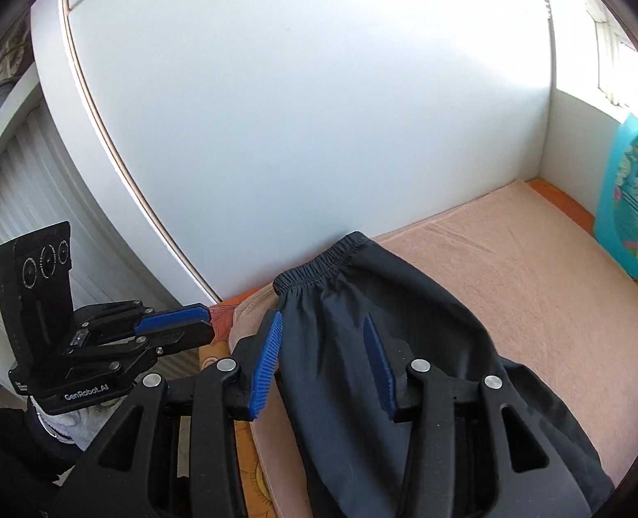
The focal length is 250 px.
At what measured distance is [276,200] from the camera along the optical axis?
0.787 feet

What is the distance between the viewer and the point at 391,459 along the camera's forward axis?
0.412 feet

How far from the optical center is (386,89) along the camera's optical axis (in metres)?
0.195

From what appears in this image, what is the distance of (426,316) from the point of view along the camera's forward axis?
0.655 ft

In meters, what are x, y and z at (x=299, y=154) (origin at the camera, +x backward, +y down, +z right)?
(-0.217, -0.095, -0.018)

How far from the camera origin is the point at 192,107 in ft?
0.519

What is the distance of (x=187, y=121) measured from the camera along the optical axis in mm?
165

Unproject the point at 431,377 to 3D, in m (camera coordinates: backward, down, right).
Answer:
(-0.071, 0.039, 0.037)

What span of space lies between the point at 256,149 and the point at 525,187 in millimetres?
400

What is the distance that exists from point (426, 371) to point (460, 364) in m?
0.123

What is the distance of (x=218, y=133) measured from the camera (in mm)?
181

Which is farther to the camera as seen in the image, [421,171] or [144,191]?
[421,171]

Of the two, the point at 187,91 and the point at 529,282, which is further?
the point at 529,282

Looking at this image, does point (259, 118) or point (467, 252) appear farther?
point (467, 252)

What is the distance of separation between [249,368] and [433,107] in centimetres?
28.5

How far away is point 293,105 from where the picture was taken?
0.185 metres

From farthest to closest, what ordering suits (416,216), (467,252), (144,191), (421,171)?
(416,216), (421,171), (467,252), (144,191)

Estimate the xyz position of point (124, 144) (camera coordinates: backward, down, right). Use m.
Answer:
(-0.152, -0.097, -0.165)

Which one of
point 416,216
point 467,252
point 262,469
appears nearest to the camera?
point 262,469

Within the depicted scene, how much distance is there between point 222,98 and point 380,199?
19.5 centimetres

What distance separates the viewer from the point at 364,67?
0.176 m

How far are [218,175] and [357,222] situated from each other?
15.9cm

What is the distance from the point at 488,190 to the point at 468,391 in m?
0.363
